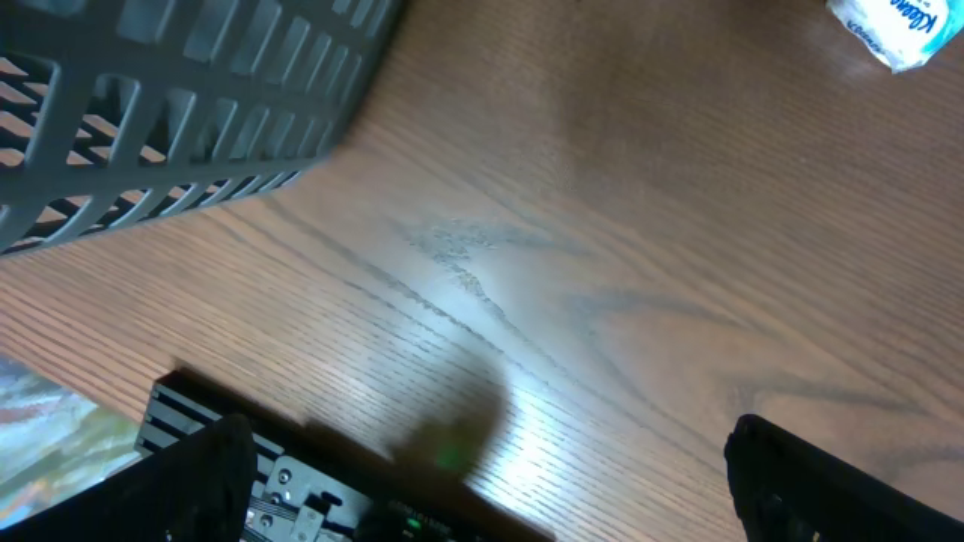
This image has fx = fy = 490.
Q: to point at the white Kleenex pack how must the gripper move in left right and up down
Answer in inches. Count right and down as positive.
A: [7.9, -2.9]
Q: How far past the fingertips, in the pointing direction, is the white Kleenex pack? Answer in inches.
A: 7.5
